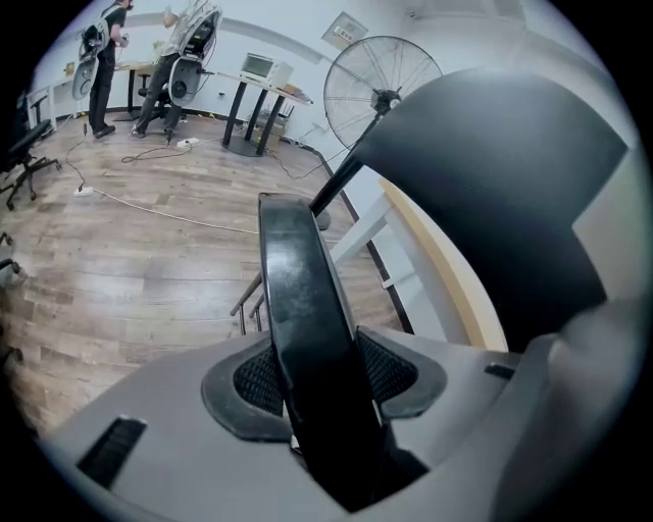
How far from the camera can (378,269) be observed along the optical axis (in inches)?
59.64

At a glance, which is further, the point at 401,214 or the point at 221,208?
the point at 221,208

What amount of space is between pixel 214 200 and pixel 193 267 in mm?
547

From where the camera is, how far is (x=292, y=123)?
2.03m

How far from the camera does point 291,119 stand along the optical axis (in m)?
1.97

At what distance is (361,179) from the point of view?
1.75m

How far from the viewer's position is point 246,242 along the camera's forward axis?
0.90 metres

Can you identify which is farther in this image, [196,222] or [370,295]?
[370,295]

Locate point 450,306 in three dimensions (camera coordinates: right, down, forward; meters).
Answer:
(0.233, 0.093, 0.233)

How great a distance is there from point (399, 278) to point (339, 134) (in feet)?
4.13

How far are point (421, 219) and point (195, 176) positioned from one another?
1495mm

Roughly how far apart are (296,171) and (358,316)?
69.66 inches

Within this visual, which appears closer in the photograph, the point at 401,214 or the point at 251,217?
the point at 401,214

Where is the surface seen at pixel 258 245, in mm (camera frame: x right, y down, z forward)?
(-425, -73, 941)

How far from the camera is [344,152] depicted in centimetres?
204.0

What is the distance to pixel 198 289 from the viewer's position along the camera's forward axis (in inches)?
24.42

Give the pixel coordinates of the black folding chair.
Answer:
[297, 284]

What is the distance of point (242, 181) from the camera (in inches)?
46.14
